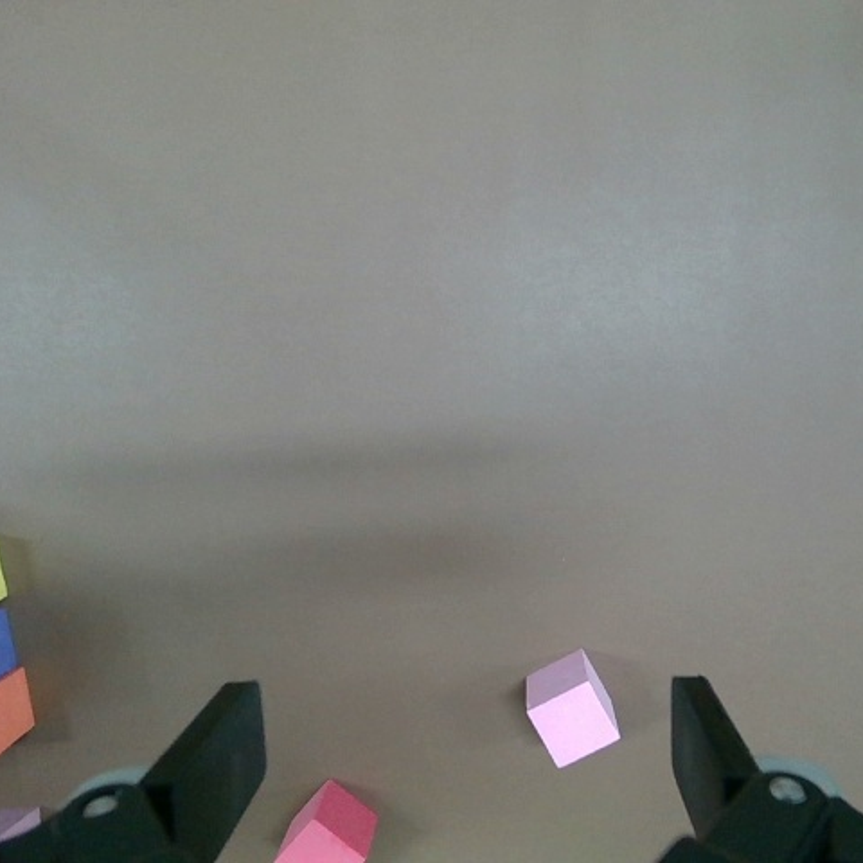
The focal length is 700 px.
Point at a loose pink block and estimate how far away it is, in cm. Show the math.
Position in the image: (572, 709)
Edges: (548, 666), (591, 751)
Size in the image = √((591 - 548)² + (751 - 666)²) = 95 px
Actual size ≈ 7.9 cm
Depth = focal length × actual size / size in the image = 700 × 7.9 / 95 = 58.2 cm
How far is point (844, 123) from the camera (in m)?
0.584
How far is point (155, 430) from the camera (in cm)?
61.9
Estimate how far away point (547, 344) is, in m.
0.608
